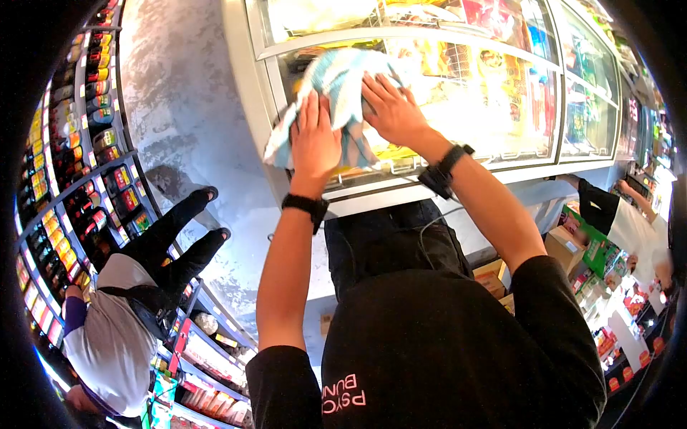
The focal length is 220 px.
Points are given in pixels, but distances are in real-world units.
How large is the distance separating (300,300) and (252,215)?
1278mm

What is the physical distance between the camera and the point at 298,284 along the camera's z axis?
28.9cm

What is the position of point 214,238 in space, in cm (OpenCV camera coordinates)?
(-86.8, 5.1, 121.6)

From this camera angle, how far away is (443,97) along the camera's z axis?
23.31 inches

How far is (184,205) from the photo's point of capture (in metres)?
0.89

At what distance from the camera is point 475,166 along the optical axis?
274 millimetres

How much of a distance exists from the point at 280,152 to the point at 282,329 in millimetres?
313

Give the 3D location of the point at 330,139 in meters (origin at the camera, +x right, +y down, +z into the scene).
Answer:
(-0.034, -0.154, 0.355)

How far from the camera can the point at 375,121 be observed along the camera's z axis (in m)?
0.36

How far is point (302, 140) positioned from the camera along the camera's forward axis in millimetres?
360

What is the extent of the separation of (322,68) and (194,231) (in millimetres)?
1527

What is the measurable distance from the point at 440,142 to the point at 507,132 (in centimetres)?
52.1

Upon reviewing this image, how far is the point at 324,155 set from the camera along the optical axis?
34.5 cm

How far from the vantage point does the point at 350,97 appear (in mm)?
334

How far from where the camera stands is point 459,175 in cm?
28.7

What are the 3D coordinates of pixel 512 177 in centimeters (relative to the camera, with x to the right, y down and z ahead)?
(63.5, -20.7, 67.6)
